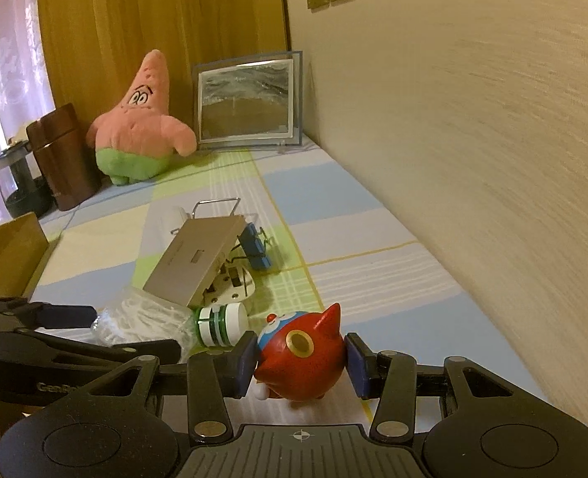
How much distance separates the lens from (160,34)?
1.527 feet

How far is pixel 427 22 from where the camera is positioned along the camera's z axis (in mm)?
191

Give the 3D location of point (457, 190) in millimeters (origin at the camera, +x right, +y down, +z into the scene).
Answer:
(132, -41, 227)

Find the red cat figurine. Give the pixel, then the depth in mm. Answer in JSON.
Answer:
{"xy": [299, 359], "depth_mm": 114}

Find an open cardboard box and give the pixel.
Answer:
[2, 252]

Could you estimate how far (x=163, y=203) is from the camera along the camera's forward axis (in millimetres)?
426

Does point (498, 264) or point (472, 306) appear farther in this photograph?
point (472, 306)

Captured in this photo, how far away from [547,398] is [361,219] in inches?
10.05

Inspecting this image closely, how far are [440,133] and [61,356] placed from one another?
29.2 centimetres

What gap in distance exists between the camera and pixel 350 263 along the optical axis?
0.279 meters

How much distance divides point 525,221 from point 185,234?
284 millimetres

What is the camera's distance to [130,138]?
44.5cm

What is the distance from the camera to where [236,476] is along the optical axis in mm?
41

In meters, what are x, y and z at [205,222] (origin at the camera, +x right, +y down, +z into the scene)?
(-0.082, -0.016, 0.283)

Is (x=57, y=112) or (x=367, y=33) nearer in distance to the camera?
(x=367, y=33)

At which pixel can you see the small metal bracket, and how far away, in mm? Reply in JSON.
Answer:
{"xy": [230, 288], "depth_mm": 238}

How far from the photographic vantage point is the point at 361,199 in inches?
14.48

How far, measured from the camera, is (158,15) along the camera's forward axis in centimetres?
44.0

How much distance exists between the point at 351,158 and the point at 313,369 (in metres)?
0.362

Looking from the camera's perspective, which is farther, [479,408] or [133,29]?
[133,29]
